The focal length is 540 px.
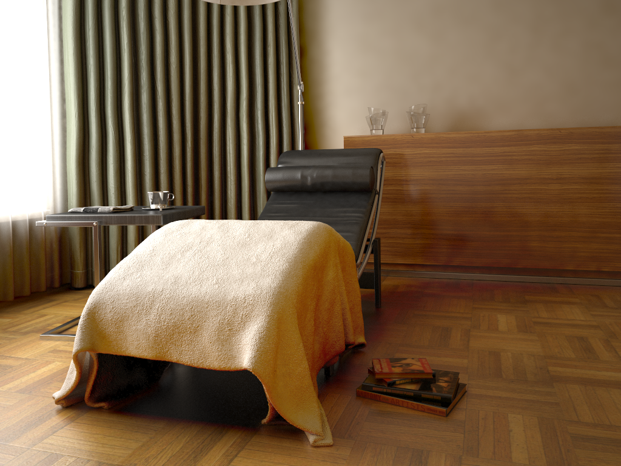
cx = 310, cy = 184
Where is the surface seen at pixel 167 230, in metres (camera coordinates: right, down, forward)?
(-0.49, 0.16, 1.84)

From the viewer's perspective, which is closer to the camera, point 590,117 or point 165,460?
point 165,460

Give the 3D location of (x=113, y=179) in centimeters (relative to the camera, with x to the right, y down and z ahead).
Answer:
(-117, -3, 318)

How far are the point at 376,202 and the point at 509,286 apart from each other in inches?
39.5

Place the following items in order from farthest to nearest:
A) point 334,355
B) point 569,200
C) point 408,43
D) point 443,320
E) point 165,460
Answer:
point 408,43 → point 569,200 → point 443,320 → point 334,355 → point 165,460

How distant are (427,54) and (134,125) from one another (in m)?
2.00

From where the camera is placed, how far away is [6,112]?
2.74 m

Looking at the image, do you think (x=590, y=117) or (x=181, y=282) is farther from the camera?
(x=590, y=117)

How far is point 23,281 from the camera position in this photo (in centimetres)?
286

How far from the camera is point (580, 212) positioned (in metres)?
3.05

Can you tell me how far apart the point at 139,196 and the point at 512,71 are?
8.33 ft

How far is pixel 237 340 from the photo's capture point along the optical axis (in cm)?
137

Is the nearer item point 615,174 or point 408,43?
point 615,174

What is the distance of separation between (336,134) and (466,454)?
2.83 m

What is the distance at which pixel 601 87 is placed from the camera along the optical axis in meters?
3.38

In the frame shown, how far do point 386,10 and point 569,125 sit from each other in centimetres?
145

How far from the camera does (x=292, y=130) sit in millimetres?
3773

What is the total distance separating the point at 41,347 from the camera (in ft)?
6.98

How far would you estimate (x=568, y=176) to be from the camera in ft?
10.0

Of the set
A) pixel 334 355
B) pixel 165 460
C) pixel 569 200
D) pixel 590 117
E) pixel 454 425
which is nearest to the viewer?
pixel 165 460

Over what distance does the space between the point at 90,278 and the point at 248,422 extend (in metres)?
2.09

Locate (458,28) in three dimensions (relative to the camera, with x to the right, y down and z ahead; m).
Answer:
(1.00, -1.06, 3.63)

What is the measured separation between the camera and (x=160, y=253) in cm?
168
